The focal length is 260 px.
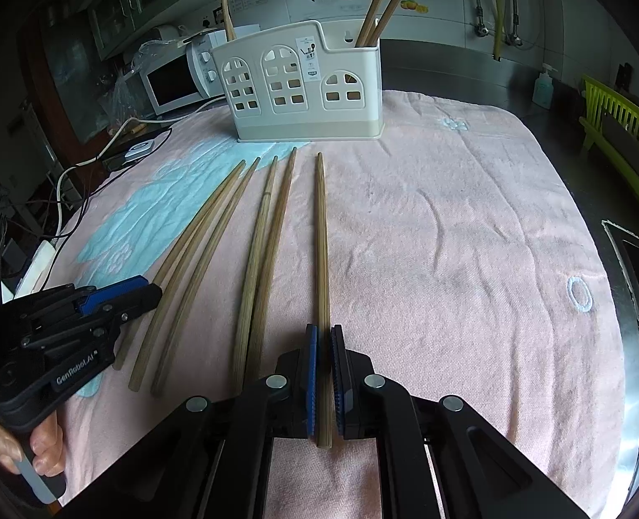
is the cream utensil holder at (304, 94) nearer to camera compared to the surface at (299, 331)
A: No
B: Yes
A
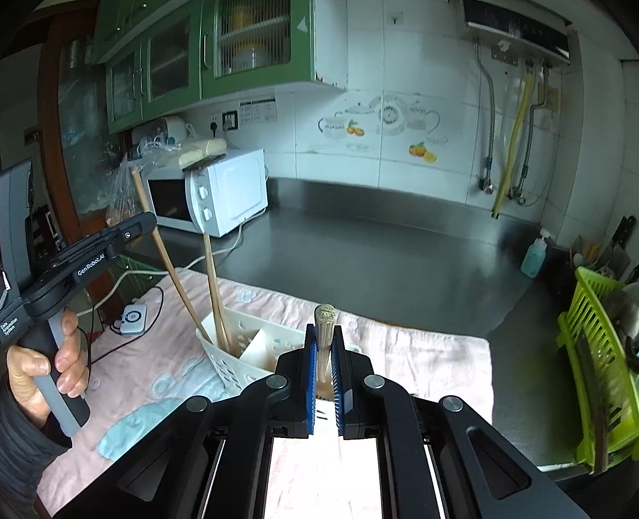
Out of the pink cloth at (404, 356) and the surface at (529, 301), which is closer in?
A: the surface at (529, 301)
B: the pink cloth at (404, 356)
B
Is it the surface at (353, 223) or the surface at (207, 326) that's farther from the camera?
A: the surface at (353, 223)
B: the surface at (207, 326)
A
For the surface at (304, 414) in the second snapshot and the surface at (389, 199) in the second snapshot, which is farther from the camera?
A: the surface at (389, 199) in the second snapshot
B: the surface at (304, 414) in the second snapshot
A
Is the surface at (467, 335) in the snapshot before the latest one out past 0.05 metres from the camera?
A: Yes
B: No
A
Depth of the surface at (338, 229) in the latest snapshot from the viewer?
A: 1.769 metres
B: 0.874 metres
B
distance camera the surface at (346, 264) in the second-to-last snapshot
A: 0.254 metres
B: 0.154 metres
B
